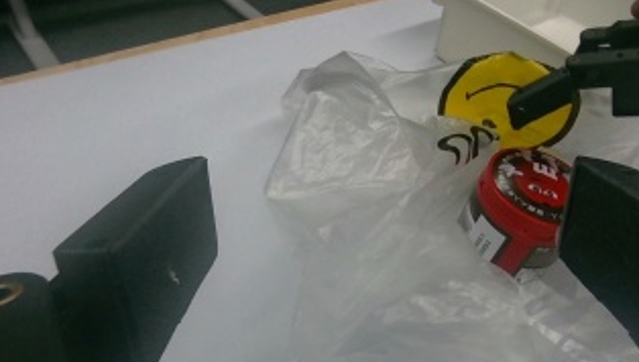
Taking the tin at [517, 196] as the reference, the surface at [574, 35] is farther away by 0.33 m.
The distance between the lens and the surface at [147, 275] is 0.07 m.
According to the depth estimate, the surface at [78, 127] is 0.34 m from the camera.
